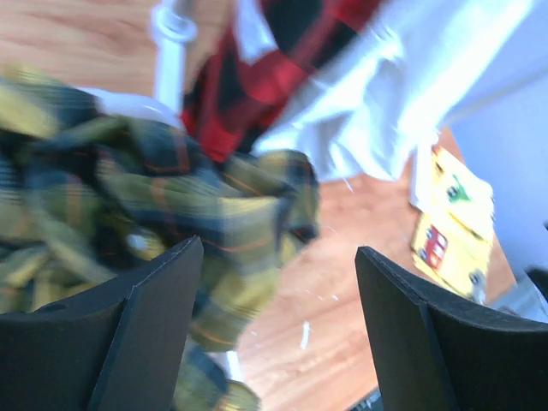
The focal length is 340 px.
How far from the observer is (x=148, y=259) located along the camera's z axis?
0.783ft

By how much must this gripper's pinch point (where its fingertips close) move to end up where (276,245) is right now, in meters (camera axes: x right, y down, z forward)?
(-0.001, 0.010, 0.115)

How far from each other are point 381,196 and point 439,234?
0.143 meters

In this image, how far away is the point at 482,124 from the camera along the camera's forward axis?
758 mm

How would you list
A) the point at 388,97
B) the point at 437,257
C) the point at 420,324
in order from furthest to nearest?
1. the point at 437,257
2. the point at 388,97
3. the point at 420,324

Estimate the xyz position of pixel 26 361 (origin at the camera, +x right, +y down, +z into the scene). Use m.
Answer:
(-0.039, 0.024, 0.052)

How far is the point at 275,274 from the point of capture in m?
0.262

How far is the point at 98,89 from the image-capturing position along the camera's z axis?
1.295 feet

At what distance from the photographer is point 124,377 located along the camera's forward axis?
0.253 ft

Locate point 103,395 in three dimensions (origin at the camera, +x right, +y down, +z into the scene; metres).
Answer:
(-0.038, 0.040, 0.072)

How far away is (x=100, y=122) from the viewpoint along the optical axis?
0.212 meters

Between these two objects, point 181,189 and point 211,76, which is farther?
point 211,76

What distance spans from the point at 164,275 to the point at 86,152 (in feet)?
0.502

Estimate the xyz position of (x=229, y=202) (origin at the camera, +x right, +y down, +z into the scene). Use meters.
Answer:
(-0.032, -0.004, 0.216)

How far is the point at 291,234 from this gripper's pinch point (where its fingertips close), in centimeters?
28.7

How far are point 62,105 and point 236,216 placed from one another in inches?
5.64

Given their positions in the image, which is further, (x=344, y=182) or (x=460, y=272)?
(x=460, y=272)

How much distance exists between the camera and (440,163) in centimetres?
68.8

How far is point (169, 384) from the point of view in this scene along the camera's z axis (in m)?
0.108

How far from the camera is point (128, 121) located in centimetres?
22.0

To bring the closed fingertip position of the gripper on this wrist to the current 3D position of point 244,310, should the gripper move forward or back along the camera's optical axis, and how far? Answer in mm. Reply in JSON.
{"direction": "forward", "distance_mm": 107}

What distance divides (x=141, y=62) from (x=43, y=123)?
26.6 centimetres

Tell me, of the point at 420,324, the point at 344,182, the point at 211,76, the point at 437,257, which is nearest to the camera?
the point at 420,324

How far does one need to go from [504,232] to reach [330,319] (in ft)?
1.830

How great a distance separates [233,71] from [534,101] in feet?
2.346

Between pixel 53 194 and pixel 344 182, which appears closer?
pixel 53 194

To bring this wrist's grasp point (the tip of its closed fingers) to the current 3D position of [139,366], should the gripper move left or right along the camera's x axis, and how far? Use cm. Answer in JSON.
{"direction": "left", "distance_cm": 3.5}
